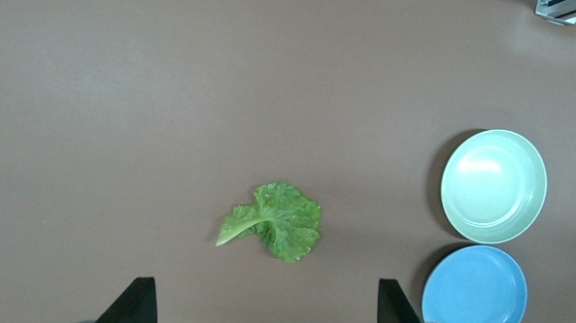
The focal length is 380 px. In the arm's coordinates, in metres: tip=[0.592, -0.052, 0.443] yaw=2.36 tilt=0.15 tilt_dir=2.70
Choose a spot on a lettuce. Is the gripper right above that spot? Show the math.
Lettuce: at (282, 216)
Where the gripper would land: (246, 186)
Offset right in the picture ≈ 0.055 m
Offset up in the picture ≈ -0.048 m
Picture right, in the arm's axes = (cos(yaw), sin(yaw)) = (cos(2.36), sin(2.36)) = (-0.710, 0.704)
Picture up, in the arm's axes = (-sin(yaw), cos(yaw)) = (-0.704, -0.710)
Move = offset right * picture right + offset up * picture up = 0.055 * (-0.710, 0.704) + (-0.048) * (-0.704, -0.710) = (-0.005, 0.073) m
Goal = tip + move = (0.592, -0.052) + (-0.005, 0.073) = (0.587, 0.021) m
Distance to move = sqrt((-0.005)^2 + 0.073^2) = 0.073 m
Lined up (within 0.02 m)? 0.073 >= 0.02, so no
